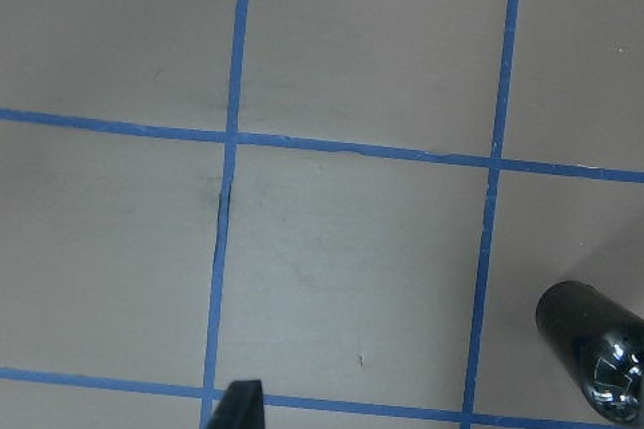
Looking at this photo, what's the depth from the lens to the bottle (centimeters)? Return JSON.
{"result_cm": 41.9}
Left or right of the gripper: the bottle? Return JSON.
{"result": "right"}
